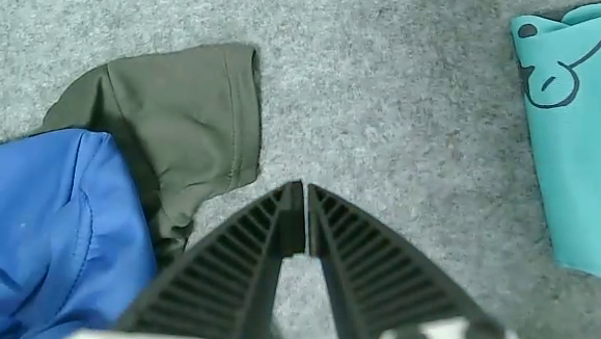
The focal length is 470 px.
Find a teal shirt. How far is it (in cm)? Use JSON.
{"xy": [592, 66], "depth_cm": 25.3}
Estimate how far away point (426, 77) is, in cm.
27.2
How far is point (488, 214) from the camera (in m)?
0.274
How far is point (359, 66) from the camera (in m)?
0.275
